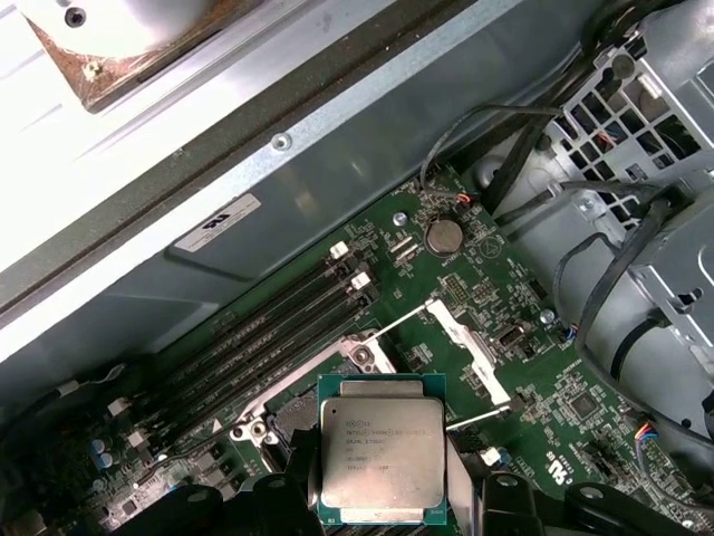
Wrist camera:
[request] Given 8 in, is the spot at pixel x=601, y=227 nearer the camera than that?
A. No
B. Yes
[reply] A.
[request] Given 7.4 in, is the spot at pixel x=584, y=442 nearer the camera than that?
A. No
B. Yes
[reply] A.
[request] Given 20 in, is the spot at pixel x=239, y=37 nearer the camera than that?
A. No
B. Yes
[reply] B.
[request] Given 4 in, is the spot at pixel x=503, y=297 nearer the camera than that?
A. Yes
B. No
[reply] B.
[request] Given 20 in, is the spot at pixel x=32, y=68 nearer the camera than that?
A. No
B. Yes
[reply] B.
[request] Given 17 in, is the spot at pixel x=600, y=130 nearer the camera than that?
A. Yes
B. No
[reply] A.
